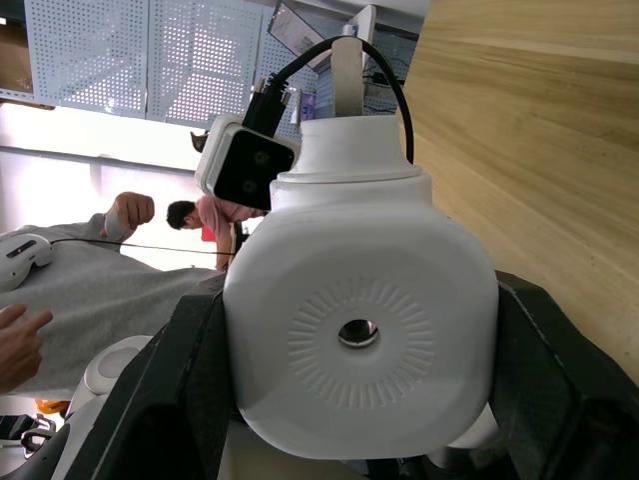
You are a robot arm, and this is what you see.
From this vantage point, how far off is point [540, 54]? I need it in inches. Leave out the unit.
15.4
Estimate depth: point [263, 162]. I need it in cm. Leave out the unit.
22.8
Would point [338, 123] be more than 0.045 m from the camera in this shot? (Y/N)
Y
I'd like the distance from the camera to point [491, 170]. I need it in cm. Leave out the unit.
43.8
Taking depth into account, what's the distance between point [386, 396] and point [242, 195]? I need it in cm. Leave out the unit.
17.0
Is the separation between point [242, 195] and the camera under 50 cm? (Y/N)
Y
